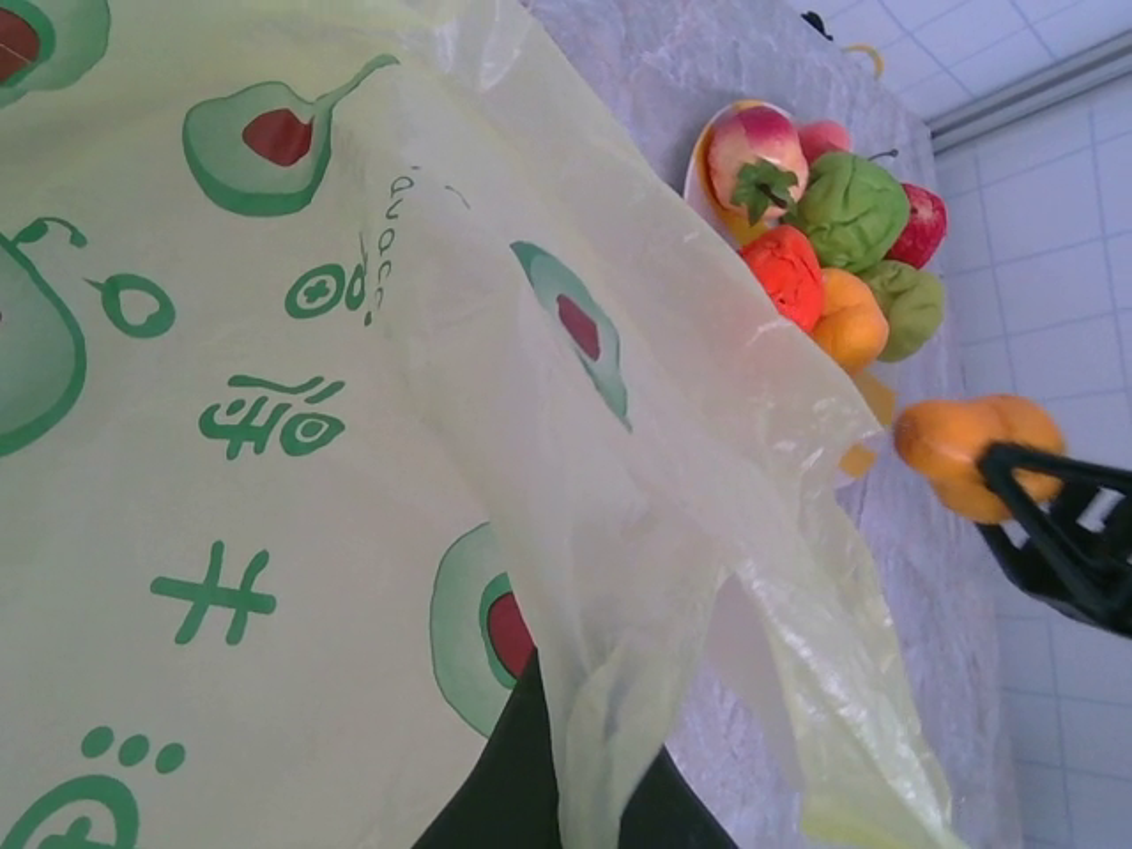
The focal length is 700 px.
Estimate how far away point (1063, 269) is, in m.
0.66
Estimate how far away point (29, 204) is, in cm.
18.3
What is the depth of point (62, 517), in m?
0.17
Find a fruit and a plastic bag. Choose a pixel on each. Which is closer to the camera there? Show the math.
Fruit: at (756, 163), depth ≈ 36.8 cm
Plastic bag: at (379, 358), depth ≈ 21.8 cm
Comparison: 21.8 < 36.8
Answer: plastic bag
